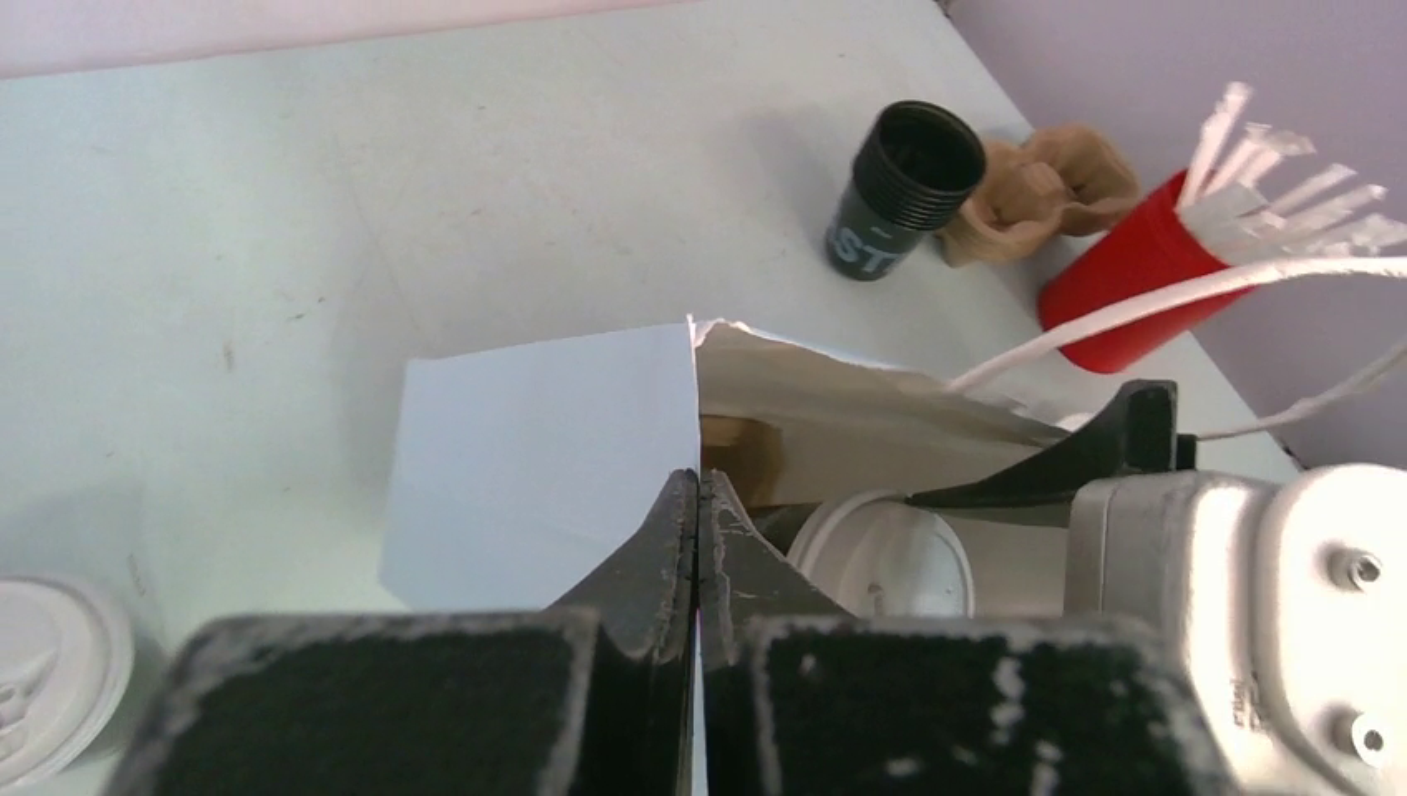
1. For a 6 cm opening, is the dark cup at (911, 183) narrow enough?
no
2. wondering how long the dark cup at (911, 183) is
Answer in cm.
14.3 cm
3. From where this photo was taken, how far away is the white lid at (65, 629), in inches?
11.5 in
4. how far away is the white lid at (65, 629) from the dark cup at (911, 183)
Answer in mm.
517 mm
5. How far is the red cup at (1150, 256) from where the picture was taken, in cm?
54.1 cm
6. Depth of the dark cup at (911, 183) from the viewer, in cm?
49.3 cm
